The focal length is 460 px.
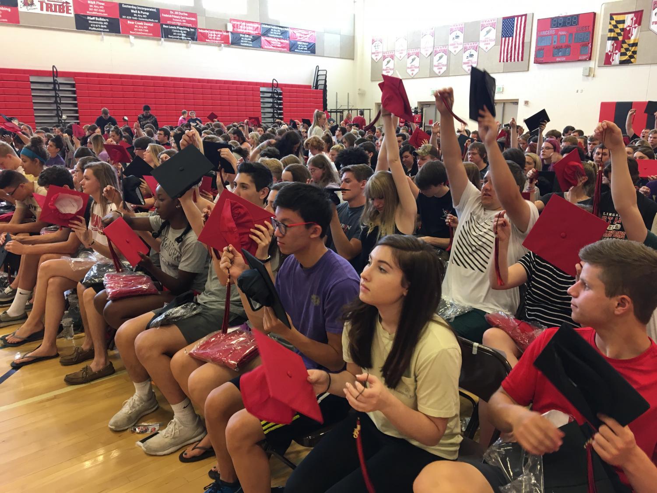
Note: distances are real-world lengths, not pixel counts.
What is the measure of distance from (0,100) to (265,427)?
584 inches

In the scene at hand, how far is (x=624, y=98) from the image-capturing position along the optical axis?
12.9 metres

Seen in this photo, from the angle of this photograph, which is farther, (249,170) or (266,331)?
(249,170)

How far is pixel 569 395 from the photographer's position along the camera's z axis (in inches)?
44.7

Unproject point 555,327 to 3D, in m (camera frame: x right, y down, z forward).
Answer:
(1.05, 0.37, 2.12)

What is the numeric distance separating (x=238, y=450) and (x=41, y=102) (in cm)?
1507

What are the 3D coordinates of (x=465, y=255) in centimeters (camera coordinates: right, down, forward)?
(78, 5, 263)

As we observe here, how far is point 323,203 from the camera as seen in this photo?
6.88ft

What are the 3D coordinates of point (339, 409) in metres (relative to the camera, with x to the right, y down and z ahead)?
(0.05, 0.72, 2.02)

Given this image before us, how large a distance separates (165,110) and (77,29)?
3.32 m

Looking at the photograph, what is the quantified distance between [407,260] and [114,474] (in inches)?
78.6

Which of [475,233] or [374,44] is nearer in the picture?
[475,233]

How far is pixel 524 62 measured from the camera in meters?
14.9

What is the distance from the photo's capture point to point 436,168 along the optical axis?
3.60m

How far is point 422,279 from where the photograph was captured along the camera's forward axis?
1.56 metres

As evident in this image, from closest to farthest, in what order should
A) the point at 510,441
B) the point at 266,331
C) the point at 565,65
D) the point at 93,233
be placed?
the point at 510,441 → the point at 266,331 → the point at 93,233 → the point at 565,65

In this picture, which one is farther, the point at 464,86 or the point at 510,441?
the point at 464,86

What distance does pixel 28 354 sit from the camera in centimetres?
361

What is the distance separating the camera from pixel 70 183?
4.16 meters

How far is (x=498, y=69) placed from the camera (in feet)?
51.5

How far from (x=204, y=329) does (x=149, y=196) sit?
308cm

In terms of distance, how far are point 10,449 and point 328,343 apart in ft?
6.77

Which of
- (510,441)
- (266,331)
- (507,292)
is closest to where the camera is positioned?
(510,441)
